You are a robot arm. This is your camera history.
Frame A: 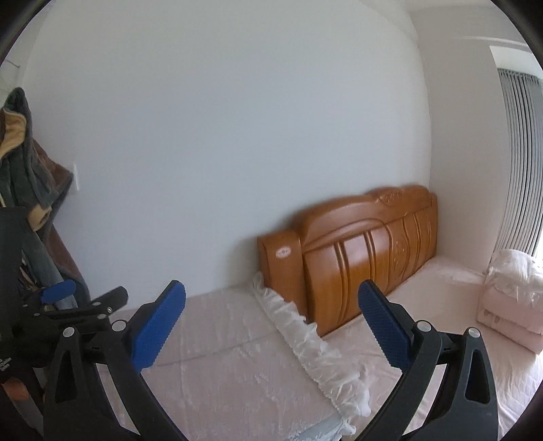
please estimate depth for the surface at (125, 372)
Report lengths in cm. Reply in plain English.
4.3 centimeters.
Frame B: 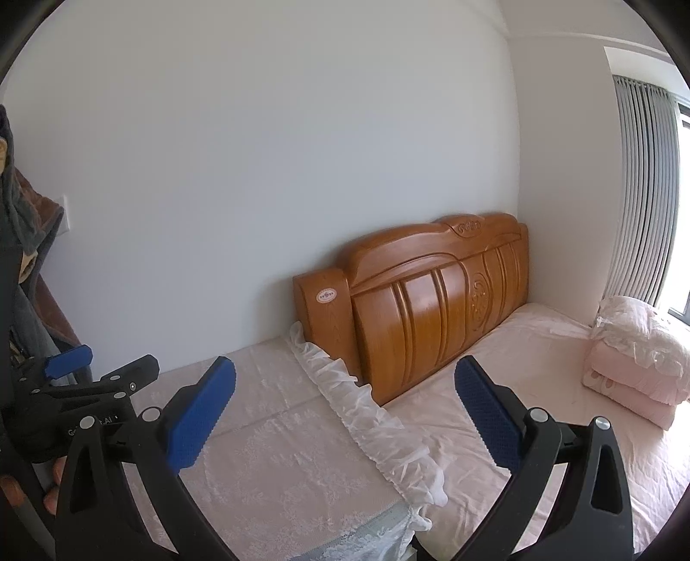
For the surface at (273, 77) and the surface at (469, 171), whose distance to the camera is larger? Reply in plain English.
Probably the surface at (469, 171).
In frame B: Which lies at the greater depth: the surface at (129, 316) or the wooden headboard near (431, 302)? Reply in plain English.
Probably the wooden headboard near (431, 302).
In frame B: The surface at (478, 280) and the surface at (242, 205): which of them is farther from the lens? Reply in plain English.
The farther one is the surface at (478, 280).
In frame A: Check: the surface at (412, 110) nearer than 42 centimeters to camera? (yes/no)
No
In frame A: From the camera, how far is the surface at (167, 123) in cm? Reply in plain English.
Estimated at 53.4 centimeters.
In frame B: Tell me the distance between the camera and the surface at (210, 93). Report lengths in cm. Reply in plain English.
Depth: 46.9 centimeters.
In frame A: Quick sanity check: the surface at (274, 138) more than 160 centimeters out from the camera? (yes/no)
No
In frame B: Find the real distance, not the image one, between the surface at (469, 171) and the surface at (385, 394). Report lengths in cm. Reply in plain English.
That's roughly 100.9 centimeters.
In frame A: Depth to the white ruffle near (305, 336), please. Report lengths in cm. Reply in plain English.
Depth: 49.6 centimeters.
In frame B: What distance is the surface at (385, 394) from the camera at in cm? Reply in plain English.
The camera is 86.0 centimeters from the surface at (385, 394).
